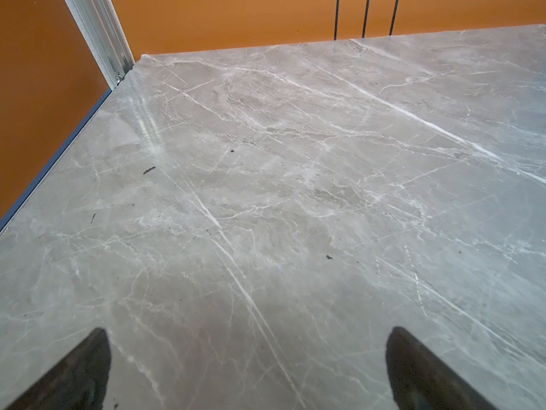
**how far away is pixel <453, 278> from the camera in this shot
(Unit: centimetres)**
18 cm

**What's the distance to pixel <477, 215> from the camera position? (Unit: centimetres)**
20 cm

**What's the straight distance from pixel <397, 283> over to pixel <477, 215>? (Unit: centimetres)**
8 cm

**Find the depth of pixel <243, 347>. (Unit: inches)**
6 in

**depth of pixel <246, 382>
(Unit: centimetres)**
15 cm

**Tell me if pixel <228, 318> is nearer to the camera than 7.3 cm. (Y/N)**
N

